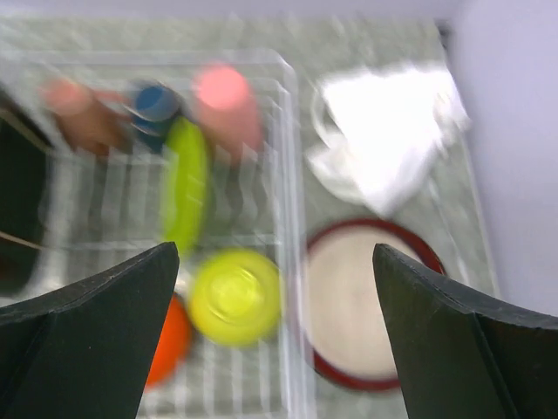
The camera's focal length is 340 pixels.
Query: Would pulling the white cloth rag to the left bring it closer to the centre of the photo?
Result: yes
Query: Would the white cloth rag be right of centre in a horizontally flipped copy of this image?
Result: no
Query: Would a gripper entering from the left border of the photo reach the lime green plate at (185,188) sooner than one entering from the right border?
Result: yes
